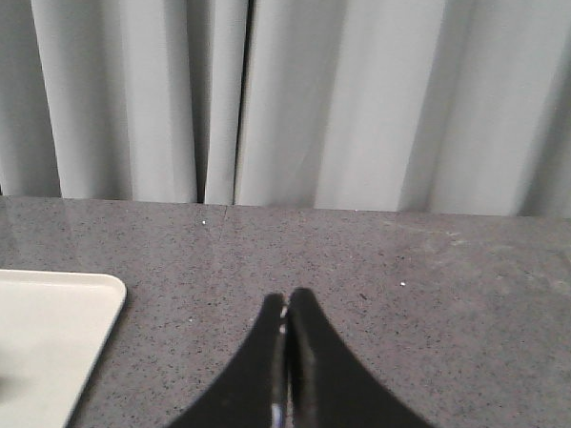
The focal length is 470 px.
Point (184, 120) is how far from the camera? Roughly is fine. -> 24 in
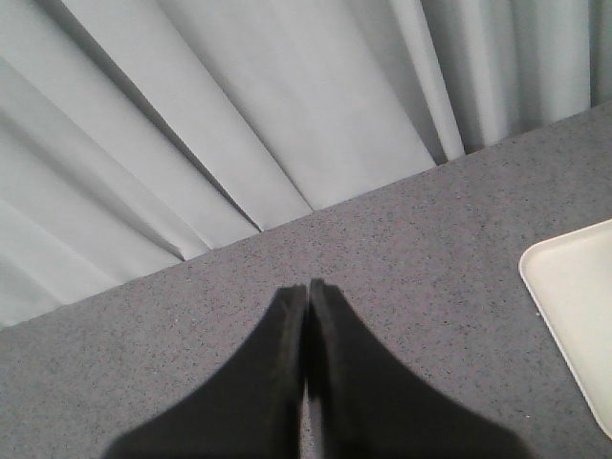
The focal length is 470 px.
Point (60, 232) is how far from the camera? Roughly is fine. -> 27 in
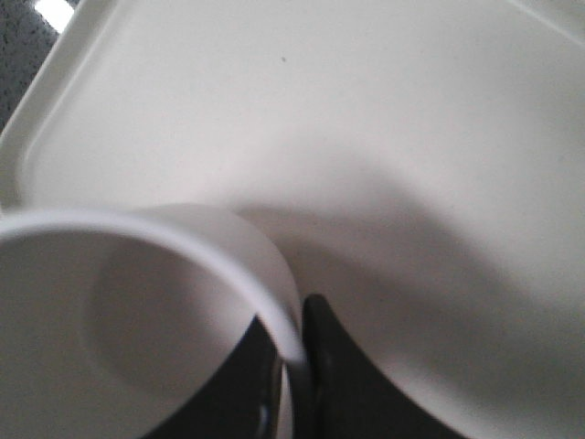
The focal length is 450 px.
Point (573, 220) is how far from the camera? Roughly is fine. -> 6 in
